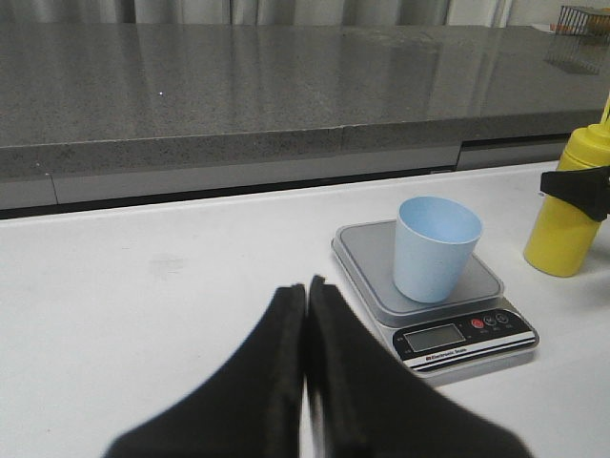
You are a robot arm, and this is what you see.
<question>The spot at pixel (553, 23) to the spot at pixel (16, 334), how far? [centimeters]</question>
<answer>153.1cm.</answer>
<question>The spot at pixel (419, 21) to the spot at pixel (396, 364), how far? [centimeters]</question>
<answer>138.5cm.</answer>
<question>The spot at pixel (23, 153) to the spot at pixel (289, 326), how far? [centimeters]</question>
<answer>55.2cm.</answer>
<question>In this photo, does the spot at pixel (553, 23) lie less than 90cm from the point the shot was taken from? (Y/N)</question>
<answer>N.</answer>
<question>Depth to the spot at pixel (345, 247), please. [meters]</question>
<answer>0.520m.</answer>
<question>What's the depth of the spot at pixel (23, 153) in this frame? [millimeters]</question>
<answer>540mm.</answer>
